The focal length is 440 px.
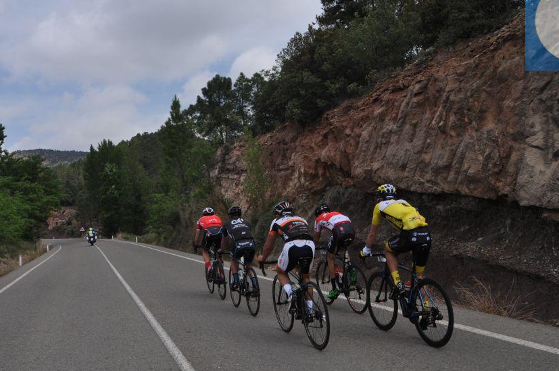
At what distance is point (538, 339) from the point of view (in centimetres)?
532

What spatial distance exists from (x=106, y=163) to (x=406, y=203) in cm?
7735

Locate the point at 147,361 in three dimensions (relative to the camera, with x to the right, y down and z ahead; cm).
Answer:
(-156, 209, 520)

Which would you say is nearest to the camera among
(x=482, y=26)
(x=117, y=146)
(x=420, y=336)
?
(x=420, y=336)

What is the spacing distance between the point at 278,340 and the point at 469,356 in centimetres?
240

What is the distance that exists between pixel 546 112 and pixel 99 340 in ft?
30.4

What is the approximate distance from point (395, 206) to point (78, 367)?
431 centimetres

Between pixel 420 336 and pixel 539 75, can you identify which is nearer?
pixel 420 336

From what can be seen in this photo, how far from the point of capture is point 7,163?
48521 mm

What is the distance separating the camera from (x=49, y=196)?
48667mm

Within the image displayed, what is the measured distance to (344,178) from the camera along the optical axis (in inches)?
671

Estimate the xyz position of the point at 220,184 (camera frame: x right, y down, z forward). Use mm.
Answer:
(-4166, -84, 31409)

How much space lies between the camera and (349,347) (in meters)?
5.42

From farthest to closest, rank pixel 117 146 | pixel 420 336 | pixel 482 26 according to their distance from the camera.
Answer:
pixel 117 146
pixel 482 26
pixel 420 336

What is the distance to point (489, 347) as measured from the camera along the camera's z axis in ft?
16.8

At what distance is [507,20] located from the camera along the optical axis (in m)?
11.9

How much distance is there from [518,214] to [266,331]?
6.28 metres

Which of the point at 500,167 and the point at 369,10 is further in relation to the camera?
the point at 369,10

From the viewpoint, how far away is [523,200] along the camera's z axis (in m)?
9.00

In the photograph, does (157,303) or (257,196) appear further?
(257,196)

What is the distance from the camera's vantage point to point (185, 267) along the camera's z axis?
647 inches

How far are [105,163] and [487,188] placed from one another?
75.5 metres

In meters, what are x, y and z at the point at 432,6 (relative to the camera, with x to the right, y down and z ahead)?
(4.83, -5.66, 14.12)
